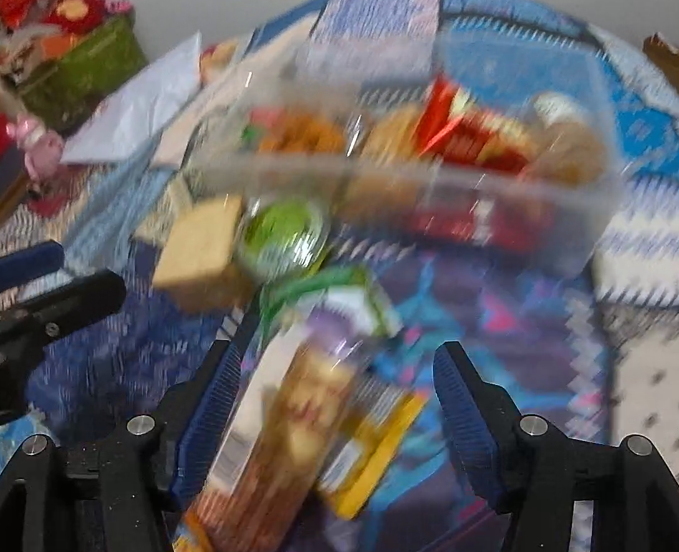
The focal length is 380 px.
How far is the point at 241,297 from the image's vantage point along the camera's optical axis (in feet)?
0.76

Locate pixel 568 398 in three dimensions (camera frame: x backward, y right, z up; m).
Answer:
(-0.153, 0.109, -0.060)

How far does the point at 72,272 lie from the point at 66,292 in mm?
270

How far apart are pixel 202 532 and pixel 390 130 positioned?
9.80 inches

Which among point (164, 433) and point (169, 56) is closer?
point (164, 433)

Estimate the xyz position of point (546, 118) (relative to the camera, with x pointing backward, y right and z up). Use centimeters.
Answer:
(-17.9, 11.6, 8.6)

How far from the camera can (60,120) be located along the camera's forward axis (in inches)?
46.88

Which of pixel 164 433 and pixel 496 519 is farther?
pixel 496 519

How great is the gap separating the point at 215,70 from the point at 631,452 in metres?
0.82

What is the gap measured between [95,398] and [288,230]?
18.2 centimetres

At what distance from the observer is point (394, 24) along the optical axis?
39.9 cm

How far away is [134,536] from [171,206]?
322 mm

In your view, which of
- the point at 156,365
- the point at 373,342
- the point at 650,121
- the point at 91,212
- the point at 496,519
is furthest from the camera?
the point at 91,212

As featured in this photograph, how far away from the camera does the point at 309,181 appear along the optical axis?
0.700 ft

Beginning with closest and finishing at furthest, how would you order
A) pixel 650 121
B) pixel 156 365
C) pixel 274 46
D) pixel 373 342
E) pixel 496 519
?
pixel 496 519 < pixel 373 342 < pixel 156 365 < pixel 650 121 < pixel 274 46

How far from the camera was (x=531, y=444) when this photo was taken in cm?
6.7

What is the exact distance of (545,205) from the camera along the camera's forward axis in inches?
6.36

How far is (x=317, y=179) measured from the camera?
8.25 inches

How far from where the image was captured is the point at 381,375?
0.19 m

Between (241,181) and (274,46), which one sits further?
(274,46)

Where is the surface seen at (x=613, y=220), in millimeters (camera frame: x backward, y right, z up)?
(-212, 186, 35)

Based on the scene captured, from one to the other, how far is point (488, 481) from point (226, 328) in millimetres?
189

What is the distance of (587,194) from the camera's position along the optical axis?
15.0cm
